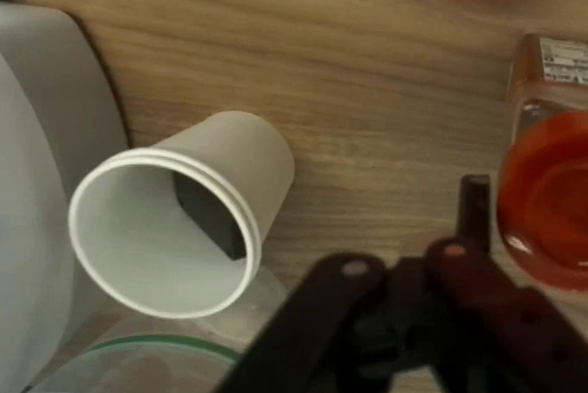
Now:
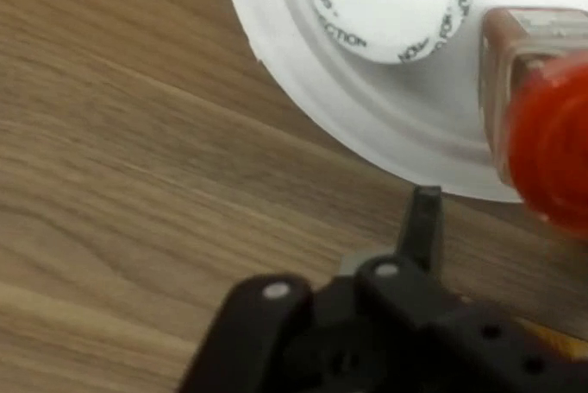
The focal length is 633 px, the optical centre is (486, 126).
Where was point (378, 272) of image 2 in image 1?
on the gripper
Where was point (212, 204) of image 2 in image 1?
out of view
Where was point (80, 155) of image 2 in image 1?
hidden
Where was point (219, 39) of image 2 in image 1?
out of view
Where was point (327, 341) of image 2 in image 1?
on the gripper
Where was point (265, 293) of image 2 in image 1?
on the gripper
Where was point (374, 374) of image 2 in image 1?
on the gripper
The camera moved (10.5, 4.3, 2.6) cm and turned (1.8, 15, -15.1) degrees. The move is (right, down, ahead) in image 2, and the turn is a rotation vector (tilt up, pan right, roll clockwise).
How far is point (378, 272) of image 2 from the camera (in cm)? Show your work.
Match in image 1: it moves with the camera, so can't triangulate
Depth by eye ~ 11.5 cm
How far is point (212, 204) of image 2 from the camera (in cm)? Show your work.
Match in image 1: out of view, so can't triangulate
Depth by eye ~ 25.4 cm
